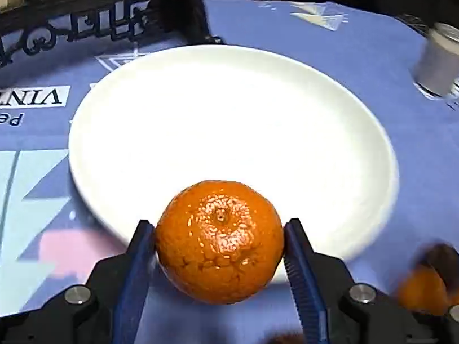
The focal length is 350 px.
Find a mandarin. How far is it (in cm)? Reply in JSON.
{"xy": [220, 242], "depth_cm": 10.4}
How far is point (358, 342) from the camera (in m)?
0.06
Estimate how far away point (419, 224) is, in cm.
25.5
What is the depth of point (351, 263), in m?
0.22
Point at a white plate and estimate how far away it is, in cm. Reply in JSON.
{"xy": [227, 123], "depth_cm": 31.2}
